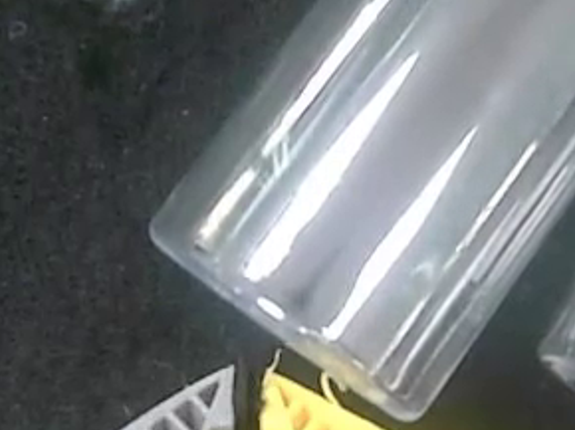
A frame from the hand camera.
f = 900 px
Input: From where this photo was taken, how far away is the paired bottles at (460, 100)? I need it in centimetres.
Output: 12.7 centimetres
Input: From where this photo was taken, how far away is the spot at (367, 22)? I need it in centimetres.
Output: 13.3 centimetres
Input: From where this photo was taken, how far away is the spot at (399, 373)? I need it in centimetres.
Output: 12.7 centimetres
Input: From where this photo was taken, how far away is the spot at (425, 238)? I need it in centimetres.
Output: 12.6 centimetres
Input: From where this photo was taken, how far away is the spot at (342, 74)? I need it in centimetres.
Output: 13.2 centimetres
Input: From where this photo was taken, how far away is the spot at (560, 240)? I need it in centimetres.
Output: 13.7 centimetres
